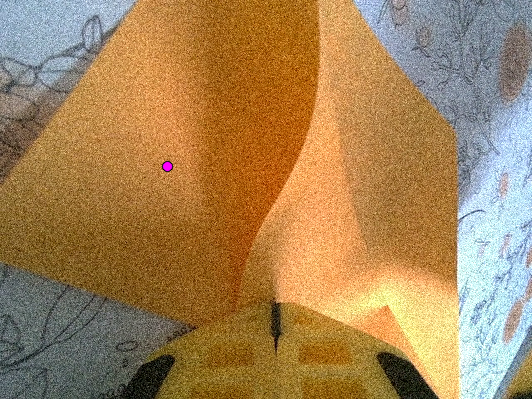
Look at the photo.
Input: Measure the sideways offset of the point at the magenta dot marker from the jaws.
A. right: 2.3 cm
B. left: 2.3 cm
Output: B.
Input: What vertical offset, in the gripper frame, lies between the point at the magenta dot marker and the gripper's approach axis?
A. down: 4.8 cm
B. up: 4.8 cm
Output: B.
